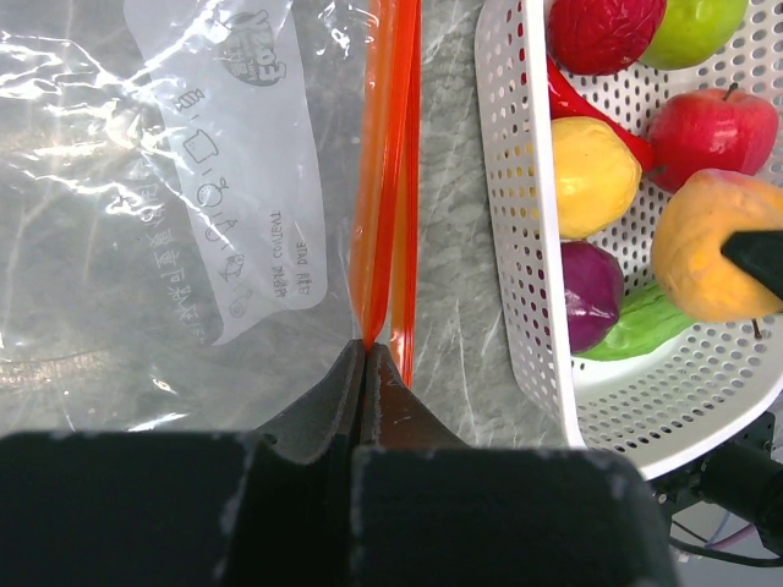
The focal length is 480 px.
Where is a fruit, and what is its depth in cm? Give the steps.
Pixel: (596, 170)
Edges: (594, 118), (601, 229)
Size in the image = sqrt((601 - 594)^2 + (229 - 118)^2) = 111 px
Physical size: about 6.4 cm
Distance = focal length * physical size / size in the image = 480 * 6.4 / 111 = 27.7 cm
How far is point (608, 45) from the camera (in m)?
0.276
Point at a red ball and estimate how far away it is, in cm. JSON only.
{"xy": [600, 37], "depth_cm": 27.4}
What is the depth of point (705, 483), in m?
0.465
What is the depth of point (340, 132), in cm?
28.0
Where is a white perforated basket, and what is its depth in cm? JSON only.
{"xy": [658, 409], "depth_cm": 36.9}
